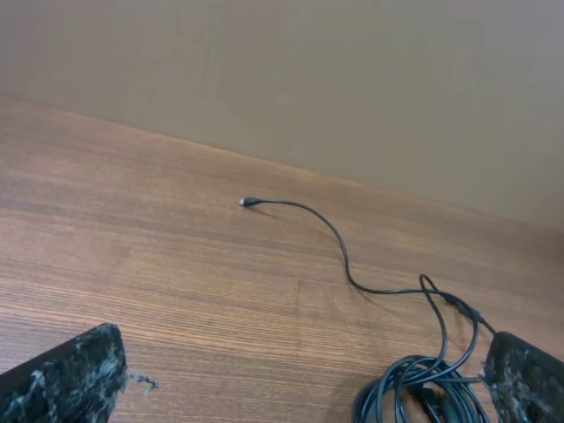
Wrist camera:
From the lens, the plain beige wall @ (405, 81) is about 559 mm away.
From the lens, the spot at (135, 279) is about 335 mm away.
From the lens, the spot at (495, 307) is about 437 mm away.
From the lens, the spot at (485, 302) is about 439 mm away.
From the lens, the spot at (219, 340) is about 303 mm away.
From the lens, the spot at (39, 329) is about 274 mm away.
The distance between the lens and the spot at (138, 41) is 535 mm.
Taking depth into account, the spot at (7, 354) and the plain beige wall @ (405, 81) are 552 mm apart.
